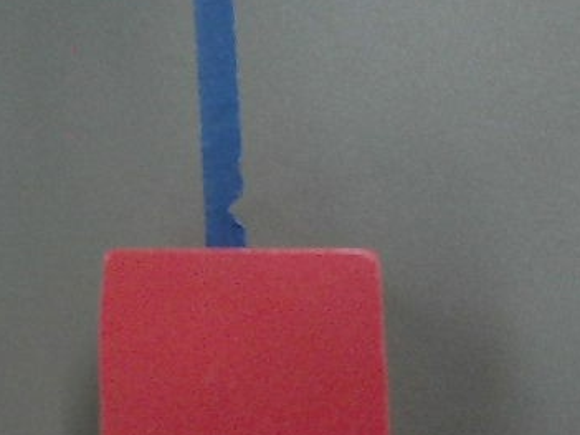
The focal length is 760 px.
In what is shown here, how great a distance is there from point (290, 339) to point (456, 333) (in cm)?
6.5

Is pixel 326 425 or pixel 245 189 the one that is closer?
pixel 326 425

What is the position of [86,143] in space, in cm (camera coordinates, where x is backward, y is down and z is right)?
(-18.6, -1.9, -5.1)

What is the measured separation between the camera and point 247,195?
187mm

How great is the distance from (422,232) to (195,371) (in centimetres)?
7.7

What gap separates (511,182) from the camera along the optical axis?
19.1 centimetres

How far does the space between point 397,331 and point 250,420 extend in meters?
0.06

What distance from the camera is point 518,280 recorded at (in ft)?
0.62

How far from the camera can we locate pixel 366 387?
5.31 inches

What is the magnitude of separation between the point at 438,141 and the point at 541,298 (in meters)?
0.04

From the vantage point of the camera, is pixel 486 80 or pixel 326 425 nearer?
pixel 326 425

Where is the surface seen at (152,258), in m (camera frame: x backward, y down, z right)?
(-0.135, 0.007, -0.025)

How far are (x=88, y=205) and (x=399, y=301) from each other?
3.11 inches

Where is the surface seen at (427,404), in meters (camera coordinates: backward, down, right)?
(-0.184, 0.044, 0.032)

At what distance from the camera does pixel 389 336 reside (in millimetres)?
185

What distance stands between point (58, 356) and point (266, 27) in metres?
0.10

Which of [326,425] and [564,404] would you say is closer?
[326,425]

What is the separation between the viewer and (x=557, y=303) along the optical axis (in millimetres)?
189

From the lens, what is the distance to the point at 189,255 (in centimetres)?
13.5

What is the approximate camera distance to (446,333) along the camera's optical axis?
0.19 m

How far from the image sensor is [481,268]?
18.9 cm
